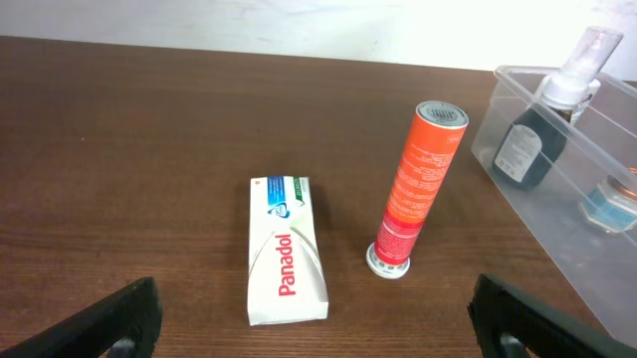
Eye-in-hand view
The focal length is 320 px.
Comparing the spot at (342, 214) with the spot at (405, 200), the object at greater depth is the spot at (342, 214).
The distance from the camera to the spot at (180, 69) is forty-nine centimetres.
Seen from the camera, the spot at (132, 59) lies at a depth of fifty centimetres.
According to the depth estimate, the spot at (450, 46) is fifty-six centimetres from the camera.
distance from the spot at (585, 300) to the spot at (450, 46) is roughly forty-five centimetres
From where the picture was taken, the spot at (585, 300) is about twenty-five centimetres away.
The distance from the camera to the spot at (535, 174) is twenty-eight centimetres.
